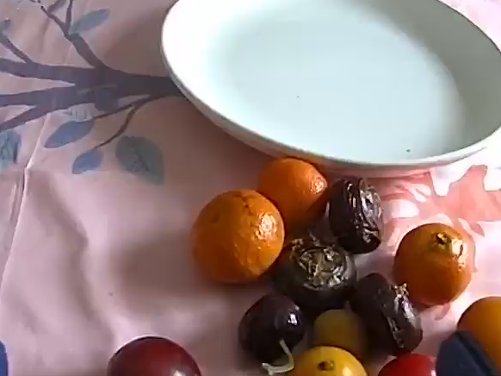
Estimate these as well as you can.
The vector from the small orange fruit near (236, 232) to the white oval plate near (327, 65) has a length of 19.2 centimeters.
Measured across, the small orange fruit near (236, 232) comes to 4.3 centimeters.
